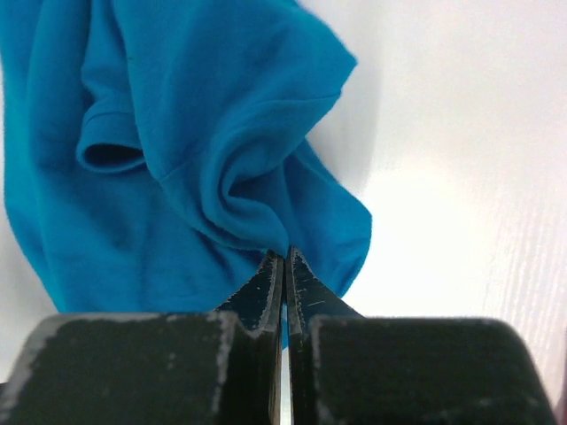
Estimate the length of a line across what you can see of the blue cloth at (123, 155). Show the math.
Physical size ≈ 16.7 cm
Opposite edges: (5, 155), (315, 155)
Size in the image = 315 - 5 = 310 px
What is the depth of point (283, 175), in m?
0.178
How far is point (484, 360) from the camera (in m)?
0.032
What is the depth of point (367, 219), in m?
0.185
